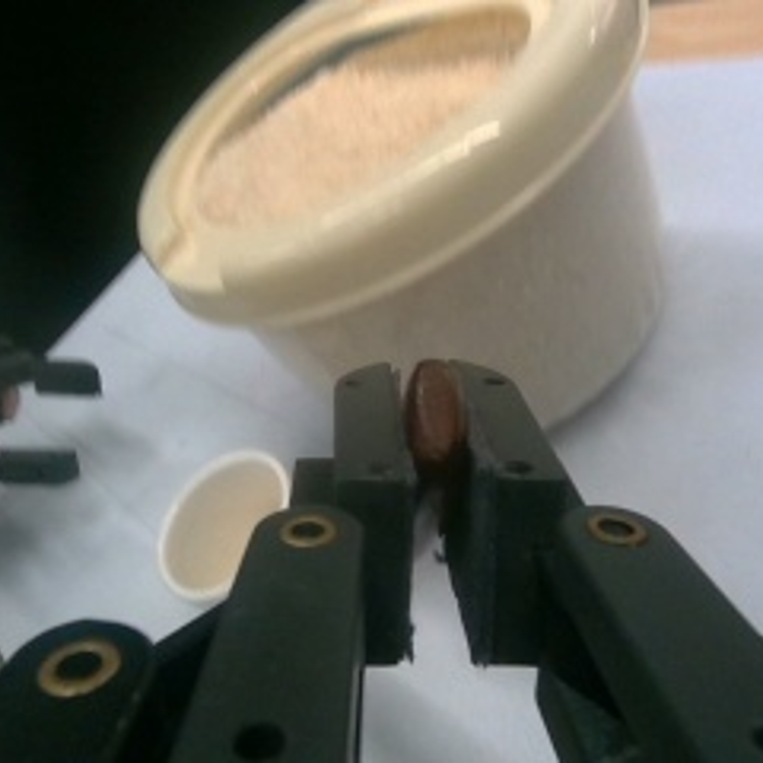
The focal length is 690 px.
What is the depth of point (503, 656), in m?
0.081
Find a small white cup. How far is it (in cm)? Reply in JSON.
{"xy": [233, 491], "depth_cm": 29.7}
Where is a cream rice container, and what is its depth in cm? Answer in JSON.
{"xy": [398, 214], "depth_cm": 19.1}
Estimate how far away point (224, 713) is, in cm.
5.0
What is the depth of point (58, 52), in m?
1.099
